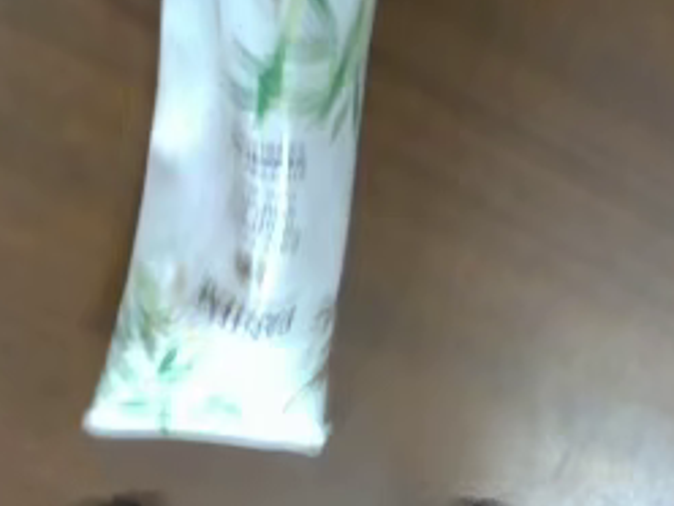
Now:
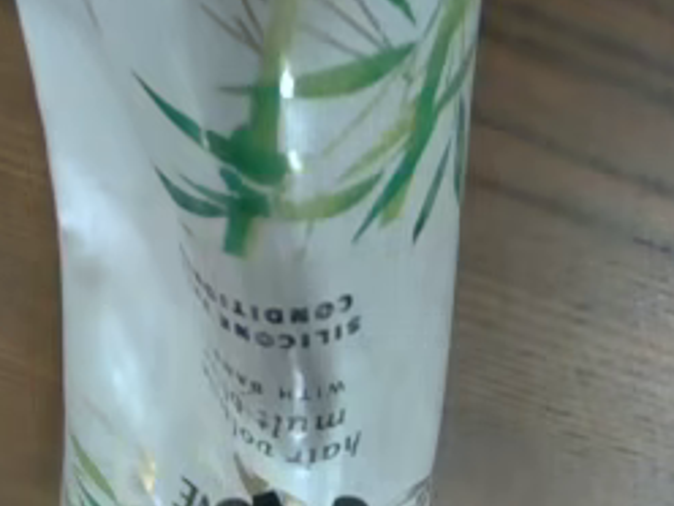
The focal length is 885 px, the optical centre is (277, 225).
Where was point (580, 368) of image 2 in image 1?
[419, 265]
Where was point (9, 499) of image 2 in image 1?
[67, 341]
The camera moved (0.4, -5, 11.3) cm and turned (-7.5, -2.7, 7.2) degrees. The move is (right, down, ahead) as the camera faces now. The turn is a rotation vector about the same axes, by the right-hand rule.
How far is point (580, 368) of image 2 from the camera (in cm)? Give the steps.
Match in image 1: (419, 265)
Lens distortion: small
Without the rotation = (419, 265) rotated by (7.5, 2.7, -7.2) degrees = (459, 128)
Disparity in y = 128 − 368 = -240 px
Pixels from centre = 128 − 225 = -97 px
Depth = (focal length × move down − pixels from centre × move ahead) ÷ disparity = (885 × (-5) − (-97) × 11.3) ÷ (-240) = (-4425 − (-1096.1)) ÷ (-240) = -3328.9 ÷ (-240) = 13.9 cm
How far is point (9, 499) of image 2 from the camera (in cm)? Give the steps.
Match in image 1: (67, 341)
Lens distortion: small
Without the rotation = (67, 341) rotated by (7.5, 2.7, -7.2) degrees = (121, 246)
Disparity in y = 246 − 499 = -253 px
Pixels from centre = 246 − 225 = 21 px
Depth = (focal length × move down − pixels from centre × move ahead) ÷ disparity = (885 × (-5) − 21 × 11.3) ÷ (-253) = (-4425 − 237.3) ÷ (-253) = -4662.3 ÷ (-253) = 18.4 cm
